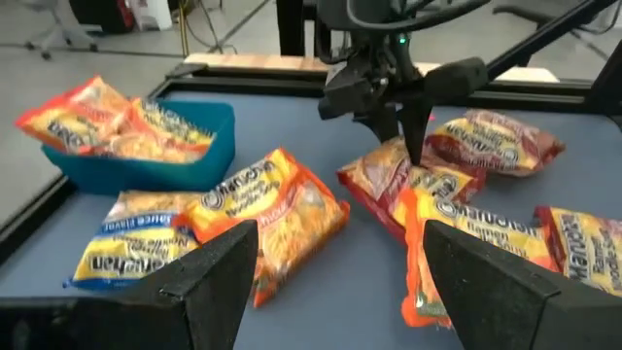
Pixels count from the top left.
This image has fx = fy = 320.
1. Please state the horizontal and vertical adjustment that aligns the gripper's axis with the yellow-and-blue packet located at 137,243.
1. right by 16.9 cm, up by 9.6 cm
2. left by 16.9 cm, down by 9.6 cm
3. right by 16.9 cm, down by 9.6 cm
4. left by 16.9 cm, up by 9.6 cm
2
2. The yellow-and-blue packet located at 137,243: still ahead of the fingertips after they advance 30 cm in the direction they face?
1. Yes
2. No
2
